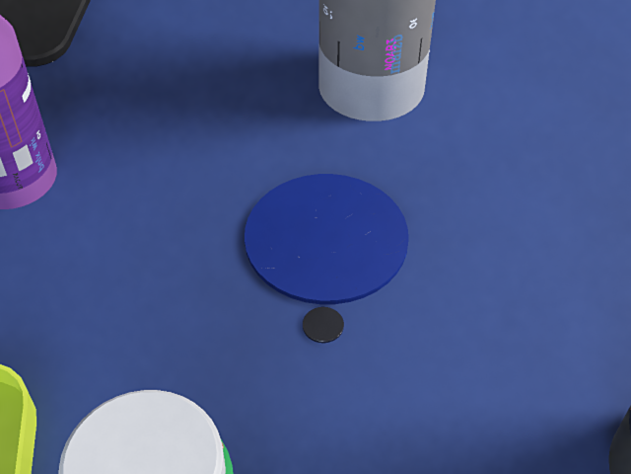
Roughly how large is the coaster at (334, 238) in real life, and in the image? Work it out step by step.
Actual span ≈ 10.0 cm
Opposite edges: (245, 238), (408, 238)
Span in pixels = 408 - 245 = 163 px
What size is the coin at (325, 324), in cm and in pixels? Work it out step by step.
Actual span ≈ 2.3 cm
Opposite edges: (303, 324), (343, 324)
Span in pixels = 343 - 303 = 40 px
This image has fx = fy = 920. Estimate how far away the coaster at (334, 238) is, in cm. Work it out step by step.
Distance = focal length * actual span / span in pixels = 920 * 10.0 / 163 = 56.4 cm
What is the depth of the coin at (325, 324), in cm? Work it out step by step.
Distance = focal length * actual span / span in pixels = 920 * 2.3 / 40 = 52.9 cm
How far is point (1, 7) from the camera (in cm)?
69.8
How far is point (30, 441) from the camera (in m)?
0.471
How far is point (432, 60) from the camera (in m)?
0.674
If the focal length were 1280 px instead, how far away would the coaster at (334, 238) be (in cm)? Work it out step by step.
Distance = focal length * actual span / span in pixels = 1280 * 10.0 / 163 = 78.5 cm
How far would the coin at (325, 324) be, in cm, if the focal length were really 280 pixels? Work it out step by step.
Distance = focal length * actual span / span in pixels = 280 * 2.3 / 40 = 16.1 cm
